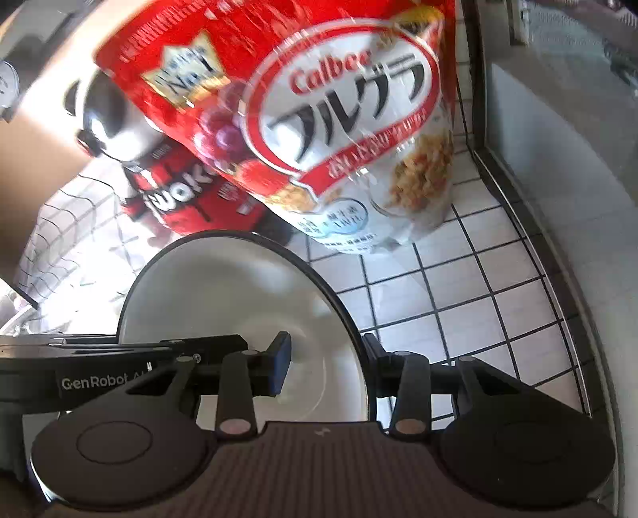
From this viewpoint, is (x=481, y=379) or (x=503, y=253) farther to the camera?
(x=503, y=253)

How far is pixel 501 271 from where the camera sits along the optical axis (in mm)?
209

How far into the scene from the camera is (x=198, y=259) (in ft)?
0.482

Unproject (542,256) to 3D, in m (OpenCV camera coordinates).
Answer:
(0.160, -0.010, 0.174)

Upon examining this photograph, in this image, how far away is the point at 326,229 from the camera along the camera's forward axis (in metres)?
0.220

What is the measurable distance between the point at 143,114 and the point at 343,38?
0.430ft

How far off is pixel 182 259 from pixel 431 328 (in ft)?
0.577

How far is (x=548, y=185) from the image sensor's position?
152mm

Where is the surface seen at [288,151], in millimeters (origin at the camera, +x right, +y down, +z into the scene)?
(-21, -72, 172)

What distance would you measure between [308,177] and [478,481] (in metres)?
0.180

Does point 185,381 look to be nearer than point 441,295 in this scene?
Yes

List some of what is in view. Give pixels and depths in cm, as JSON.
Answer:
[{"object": "tiled counter", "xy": [458, 302], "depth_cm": 21.2}, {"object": "cereal bag", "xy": [339, 132], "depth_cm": 17.0}]

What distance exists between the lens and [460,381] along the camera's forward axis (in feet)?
0.244

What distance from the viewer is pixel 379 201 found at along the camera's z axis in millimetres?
201

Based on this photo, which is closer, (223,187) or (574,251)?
(574,251)

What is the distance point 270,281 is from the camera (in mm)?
148

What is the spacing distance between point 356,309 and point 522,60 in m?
0.233

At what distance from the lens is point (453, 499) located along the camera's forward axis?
3.4 centimetres
